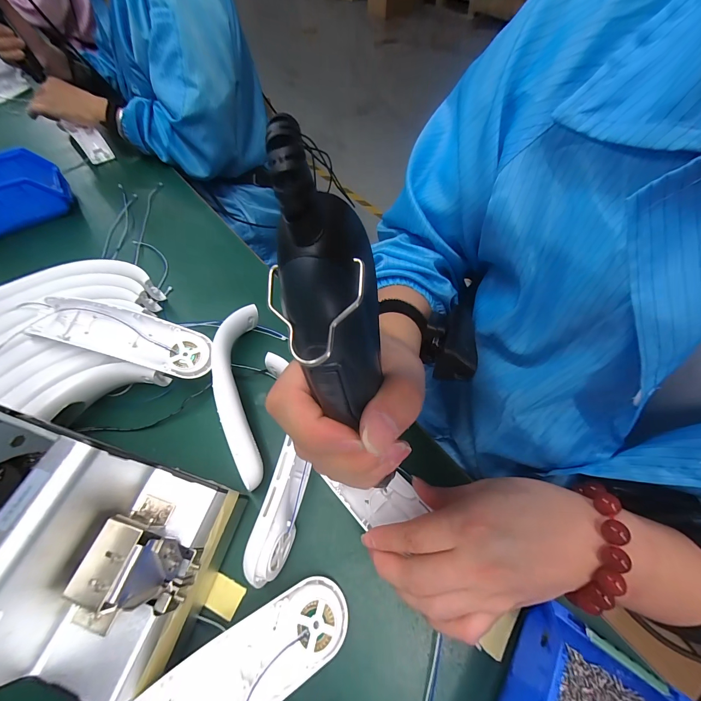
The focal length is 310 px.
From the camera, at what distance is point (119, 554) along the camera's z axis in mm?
192

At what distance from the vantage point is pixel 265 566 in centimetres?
24.1

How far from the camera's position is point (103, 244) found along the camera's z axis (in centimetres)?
51.2

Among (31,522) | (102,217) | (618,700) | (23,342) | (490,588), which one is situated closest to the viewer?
(31,522)

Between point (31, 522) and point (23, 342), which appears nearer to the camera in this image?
point (31, 522)

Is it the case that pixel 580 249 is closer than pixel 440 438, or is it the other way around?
pixel 580 249

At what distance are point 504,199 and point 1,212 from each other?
28.72 inches

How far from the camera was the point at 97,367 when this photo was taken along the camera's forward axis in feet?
1.04

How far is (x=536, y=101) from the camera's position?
17.1 centimetres

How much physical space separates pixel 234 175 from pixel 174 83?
20.3 centimetres

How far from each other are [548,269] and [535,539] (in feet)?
0.57

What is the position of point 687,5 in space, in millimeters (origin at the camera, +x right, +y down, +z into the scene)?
(142, -145, 131)

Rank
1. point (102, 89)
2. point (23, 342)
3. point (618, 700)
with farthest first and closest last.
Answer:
point (102, 89) > point (23, 342) > point (618, 700)

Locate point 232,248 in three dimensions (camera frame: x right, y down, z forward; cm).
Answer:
(-17.5, -15.1, 46.3)

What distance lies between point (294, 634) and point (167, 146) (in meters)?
0.72

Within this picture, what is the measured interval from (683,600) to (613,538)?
55 mm

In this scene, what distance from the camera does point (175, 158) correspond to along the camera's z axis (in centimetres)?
58.0

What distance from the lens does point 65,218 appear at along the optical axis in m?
0.54

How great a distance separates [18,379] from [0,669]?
0.25m

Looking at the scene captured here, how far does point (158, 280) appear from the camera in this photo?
45.1cm

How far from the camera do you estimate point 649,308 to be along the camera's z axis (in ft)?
0.50

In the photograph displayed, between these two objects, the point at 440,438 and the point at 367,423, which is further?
the point at 440,438

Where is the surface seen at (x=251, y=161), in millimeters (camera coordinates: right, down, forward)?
(-222, -423, 699)
